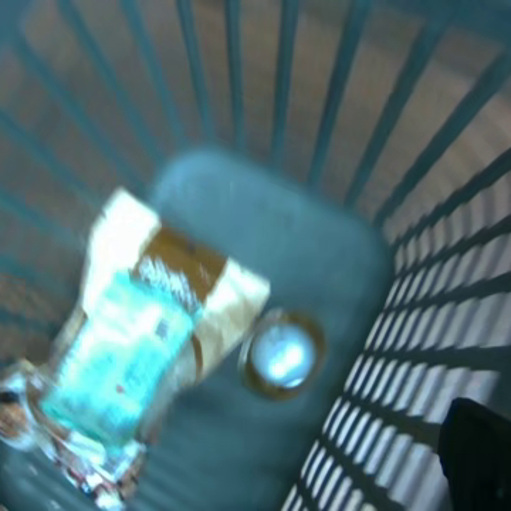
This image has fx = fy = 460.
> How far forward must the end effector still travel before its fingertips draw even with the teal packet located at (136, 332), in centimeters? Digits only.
22.3
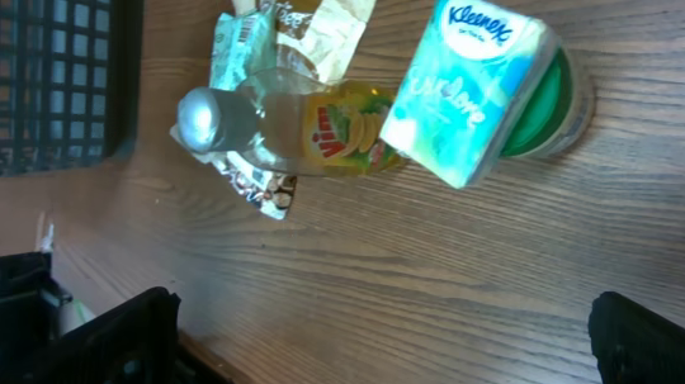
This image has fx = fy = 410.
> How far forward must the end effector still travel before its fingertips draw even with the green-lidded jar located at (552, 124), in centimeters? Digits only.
10.5
